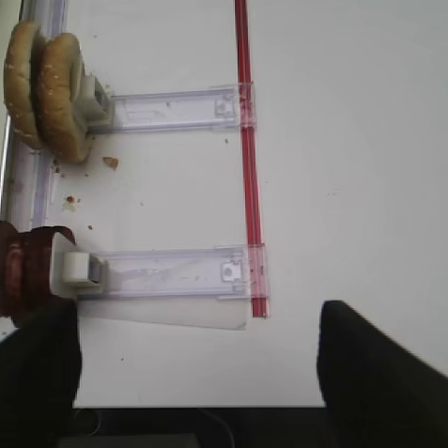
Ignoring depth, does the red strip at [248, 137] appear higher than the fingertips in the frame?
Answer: yes
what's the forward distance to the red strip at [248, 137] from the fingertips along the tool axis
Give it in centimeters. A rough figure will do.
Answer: 26 cm
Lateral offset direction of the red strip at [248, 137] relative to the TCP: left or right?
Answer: right
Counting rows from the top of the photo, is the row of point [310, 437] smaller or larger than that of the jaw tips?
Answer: larger
